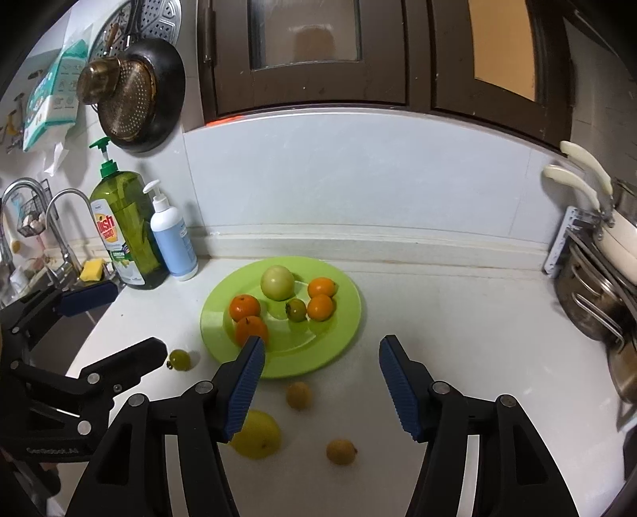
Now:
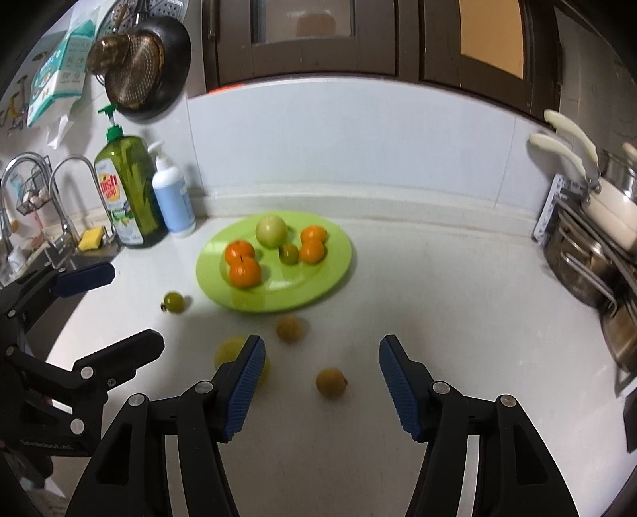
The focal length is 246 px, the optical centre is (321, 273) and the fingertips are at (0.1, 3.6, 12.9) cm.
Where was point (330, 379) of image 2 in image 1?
[340, 449]
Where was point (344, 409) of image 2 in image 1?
[353, 474]
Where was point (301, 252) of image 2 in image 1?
[309, 309]
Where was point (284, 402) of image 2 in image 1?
[295, 468]
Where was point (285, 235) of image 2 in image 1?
[291, 286]
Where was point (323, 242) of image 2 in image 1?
[331, 296]
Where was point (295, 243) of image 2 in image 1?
[302, 296]
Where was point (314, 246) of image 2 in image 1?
[322, 302]
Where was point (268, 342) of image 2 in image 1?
[278, 408]
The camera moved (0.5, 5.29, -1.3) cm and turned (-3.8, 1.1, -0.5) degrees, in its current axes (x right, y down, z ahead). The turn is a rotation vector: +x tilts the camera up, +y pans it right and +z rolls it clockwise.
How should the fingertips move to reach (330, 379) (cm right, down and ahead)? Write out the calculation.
Match in image 1: (340, 449)
Lens distortion: too large to triangulate
Depth by eye ≈ 19.7 cm
Right of the camera ≈ 0.7 cm
Down from the camera ≈ 9.1 cm
From the fingertips = (right, down, depth) - fingertips = (0.7, 9.1, 19.7) - (0.1, 3.6, 12.9) = (0.6, 5.5, 6.8) cm
Would the fingertips close on that exact spot? no
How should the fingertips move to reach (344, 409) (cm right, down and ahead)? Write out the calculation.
Match in image 1: (353, 474)
Lens distortion: too large to triangulate
Depth by eye ≈ 19.6 cm
Right of the camera ≈ 2.0 cm
Down from the camera ≈ 12.3 cm
From the fingertips = (right, down, depth) - fingertips = (2.0, 12.3, 19.6) - (0.1, 3.6, 12.9) = (1.9, 8.7, 6.7) cm
Would the fingertips close on that exact spot? no
